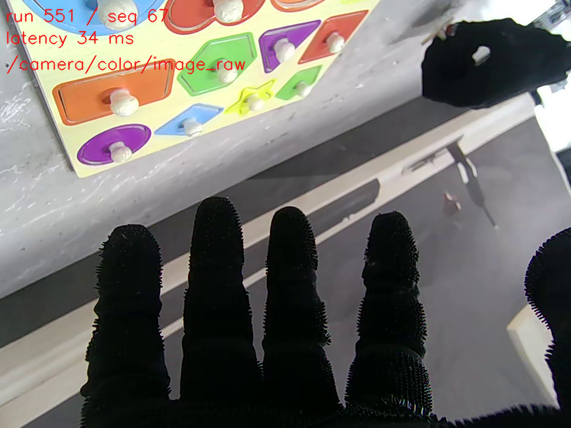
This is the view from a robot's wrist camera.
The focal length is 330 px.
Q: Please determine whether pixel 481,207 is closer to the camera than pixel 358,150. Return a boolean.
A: false
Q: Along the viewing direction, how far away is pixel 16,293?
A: 43.5 cm
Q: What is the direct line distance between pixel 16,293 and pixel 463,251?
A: 85.5 cm
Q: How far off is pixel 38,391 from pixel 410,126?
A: 83.3 cm
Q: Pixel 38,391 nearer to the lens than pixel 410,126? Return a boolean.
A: true
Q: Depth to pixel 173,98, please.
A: 20.8 cm
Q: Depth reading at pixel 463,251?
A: 77.2 cm
